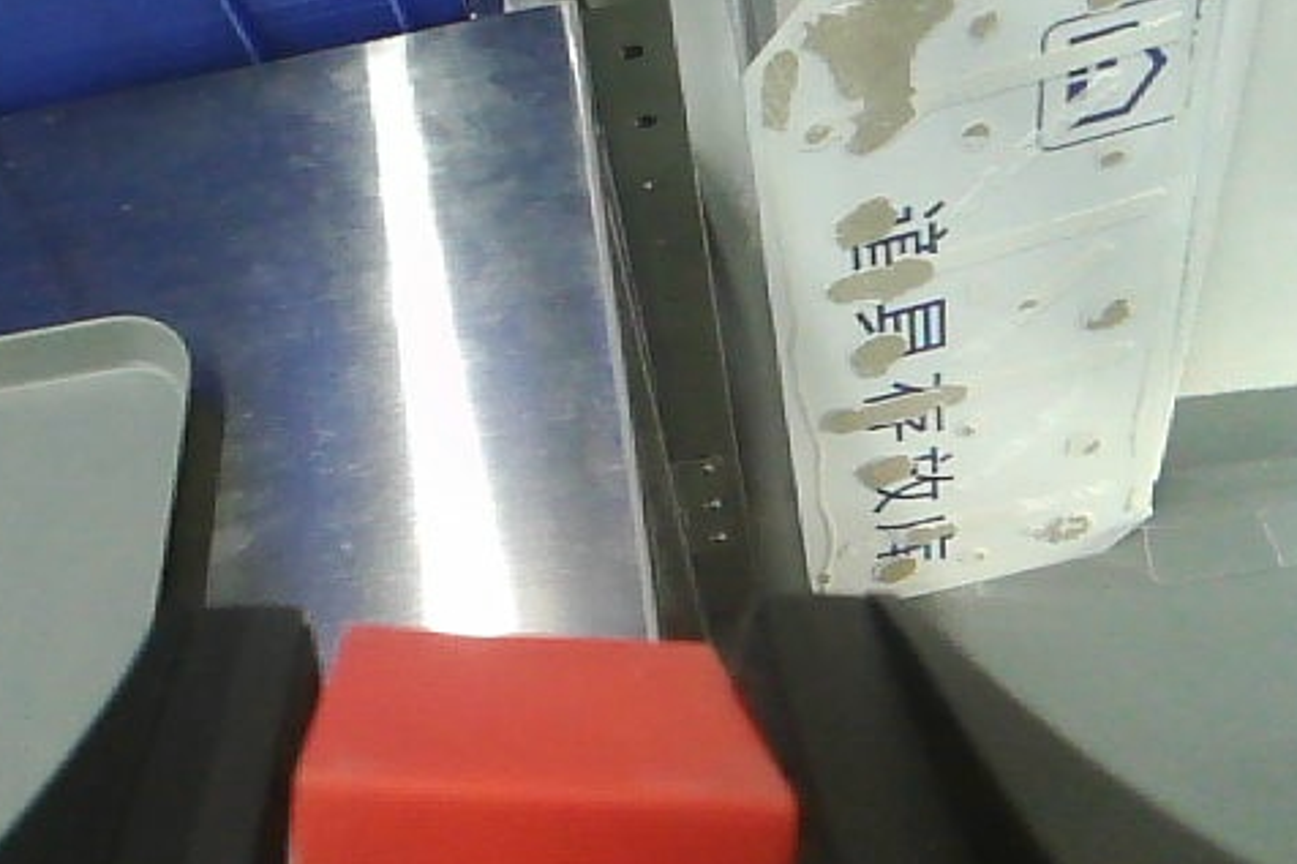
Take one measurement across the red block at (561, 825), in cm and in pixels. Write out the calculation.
Actual span ≈ 3.2 cm
Edges: (292, 825), (794, 825)
Apparent span = 794 - 292 = 502 px
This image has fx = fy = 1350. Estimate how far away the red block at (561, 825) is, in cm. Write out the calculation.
Distance = focal length * actual span / apparent span = 1350 * 3.2 / 502 = 8.6 cm
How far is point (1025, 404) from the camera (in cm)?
105.7
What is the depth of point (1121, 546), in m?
1.21
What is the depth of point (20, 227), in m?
0.53
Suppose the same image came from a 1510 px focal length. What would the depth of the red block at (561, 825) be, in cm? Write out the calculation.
Distance = focal length * actual span / apparent span = 1510 * 3.2 / 502 = 9.6 cm
